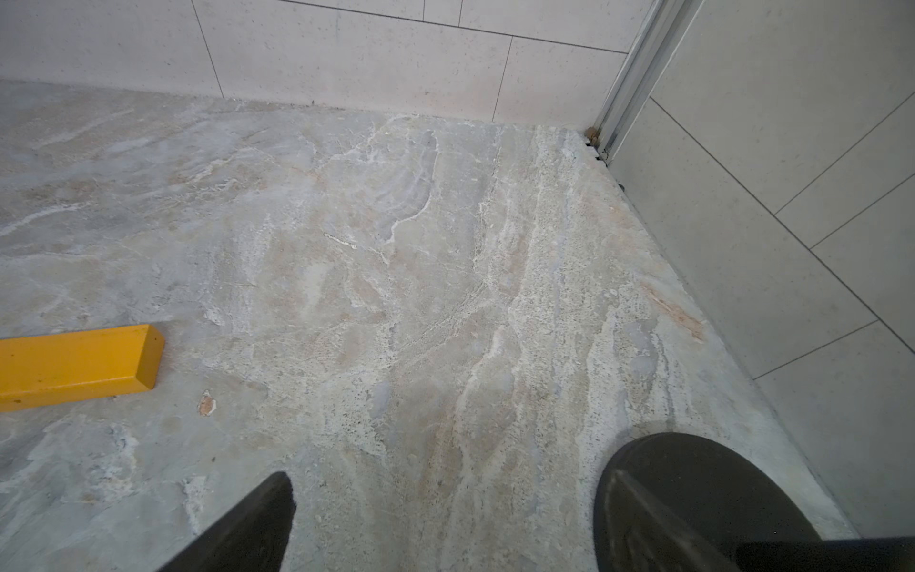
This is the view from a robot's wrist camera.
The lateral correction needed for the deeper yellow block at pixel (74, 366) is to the left.
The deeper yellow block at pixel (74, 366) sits 15.2 centimeters from the camera.
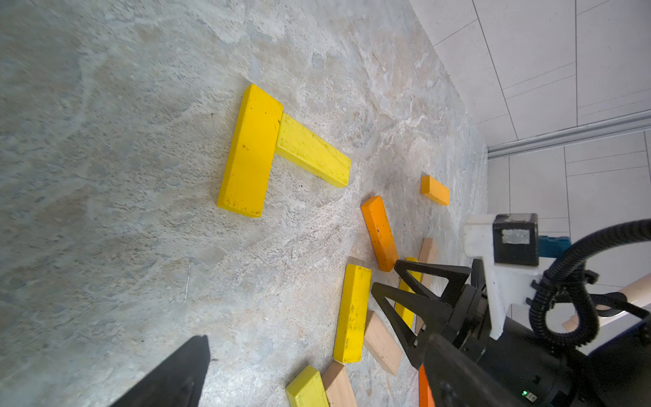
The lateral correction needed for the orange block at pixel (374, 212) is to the right.
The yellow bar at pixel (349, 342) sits 22.1 centimeters from the camera.
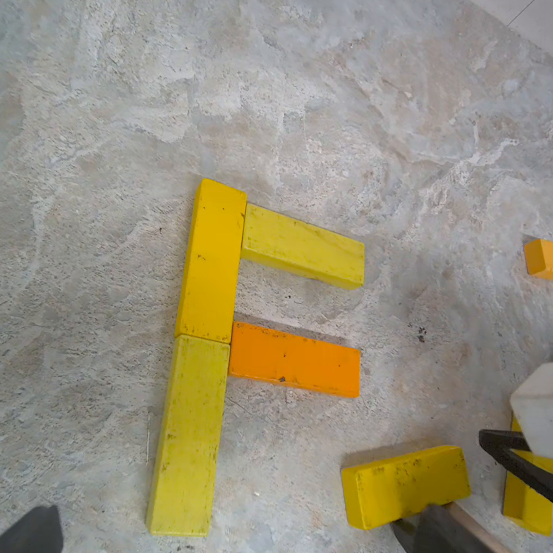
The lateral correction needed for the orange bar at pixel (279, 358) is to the right.
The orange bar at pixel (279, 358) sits 20.8 centimeters from the camera.
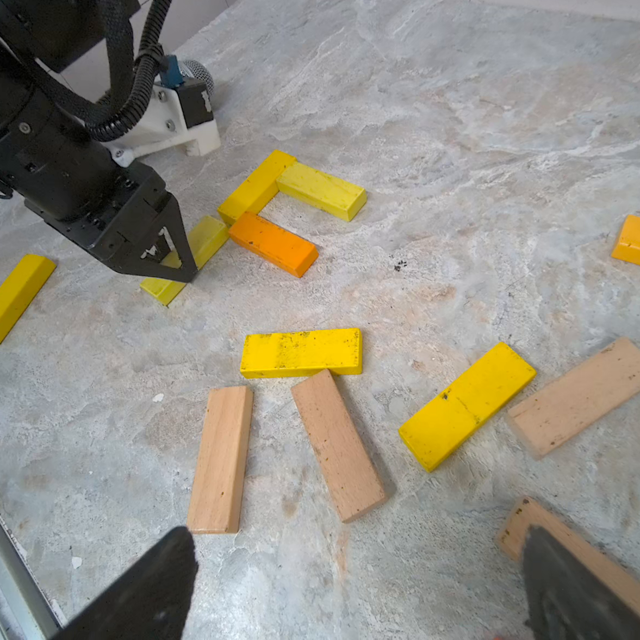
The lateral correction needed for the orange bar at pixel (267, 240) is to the left.
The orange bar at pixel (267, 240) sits 33.2 centimeters from the camera.
